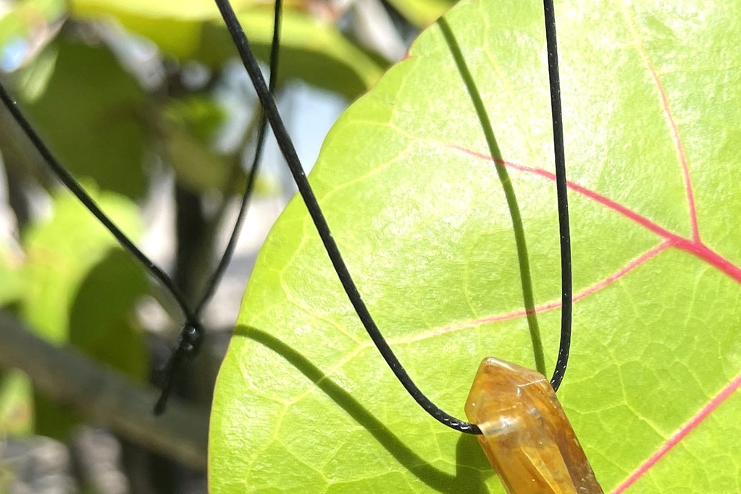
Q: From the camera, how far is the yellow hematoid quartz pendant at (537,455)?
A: 19.5 cm.
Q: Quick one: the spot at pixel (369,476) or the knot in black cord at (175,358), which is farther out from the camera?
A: The knot in black cord at (175,358).
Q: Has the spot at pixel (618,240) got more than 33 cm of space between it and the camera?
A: No.
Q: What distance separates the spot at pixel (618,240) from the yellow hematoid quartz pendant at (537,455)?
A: 3.5 cm.
